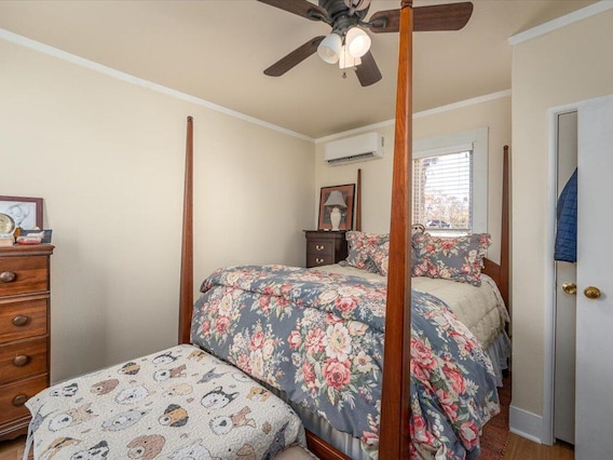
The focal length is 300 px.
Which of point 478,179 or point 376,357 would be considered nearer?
point 376,357

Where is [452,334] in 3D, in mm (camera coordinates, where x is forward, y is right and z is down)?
(1120, 561, 399)

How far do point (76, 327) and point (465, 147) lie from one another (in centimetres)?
356

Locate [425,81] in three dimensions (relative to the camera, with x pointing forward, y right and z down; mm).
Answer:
(2462, 1003, -1241)

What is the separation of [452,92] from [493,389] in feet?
8.04

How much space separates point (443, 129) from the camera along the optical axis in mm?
2950

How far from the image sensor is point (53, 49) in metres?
2.17

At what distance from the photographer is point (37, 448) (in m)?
1.00

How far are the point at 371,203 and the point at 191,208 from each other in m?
2.07

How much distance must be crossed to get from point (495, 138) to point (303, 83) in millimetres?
1774

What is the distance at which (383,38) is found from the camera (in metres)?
1.91

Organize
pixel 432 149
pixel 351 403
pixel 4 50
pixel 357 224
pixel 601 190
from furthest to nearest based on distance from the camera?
pixel 357 224
pixel 432 149
pixel 4 50
pixel 601 190
pixel 351 403

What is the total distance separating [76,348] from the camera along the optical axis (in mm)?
2273

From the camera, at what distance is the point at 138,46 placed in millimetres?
2122

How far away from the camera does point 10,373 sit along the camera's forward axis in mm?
1705

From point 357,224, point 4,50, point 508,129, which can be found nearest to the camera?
point 4,50

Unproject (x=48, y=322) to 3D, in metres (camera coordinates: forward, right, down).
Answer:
(1.82, -1.49, 0.54)

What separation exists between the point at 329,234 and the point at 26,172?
8.39 feet

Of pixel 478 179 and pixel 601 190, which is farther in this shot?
pixel 478 179

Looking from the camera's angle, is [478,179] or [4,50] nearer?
[4,50]

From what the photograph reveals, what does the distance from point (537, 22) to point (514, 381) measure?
215cm

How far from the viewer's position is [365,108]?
9.99ft

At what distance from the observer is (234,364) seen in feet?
5.01
